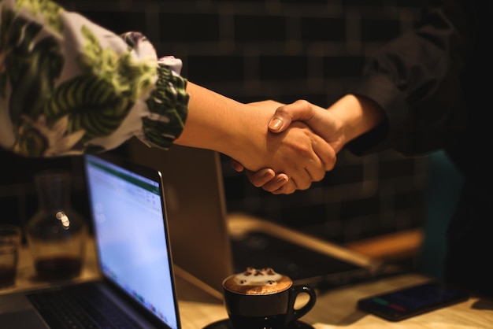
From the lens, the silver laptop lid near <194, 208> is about 1.353 m away.
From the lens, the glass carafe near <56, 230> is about 1.455 m away.
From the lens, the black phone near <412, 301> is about 1.275 m away.
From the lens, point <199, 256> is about 1.362 m away.
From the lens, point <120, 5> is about 1.750 m away.
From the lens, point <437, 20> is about 1.385 m away.
